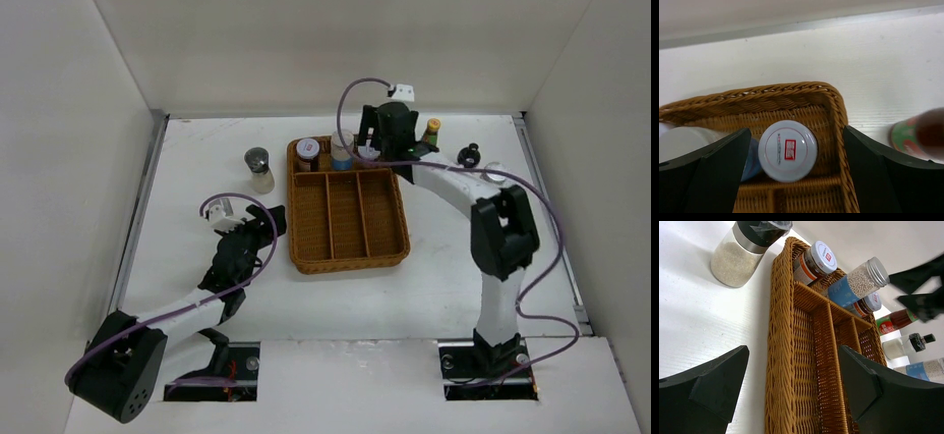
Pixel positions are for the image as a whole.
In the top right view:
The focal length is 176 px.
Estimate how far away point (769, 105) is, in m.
0.269
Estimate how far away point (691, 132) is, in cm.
13.6
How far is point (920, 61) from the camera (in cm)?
28.3
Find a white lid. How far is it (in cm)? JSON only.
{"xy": [788, 149], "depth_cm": 17.6}
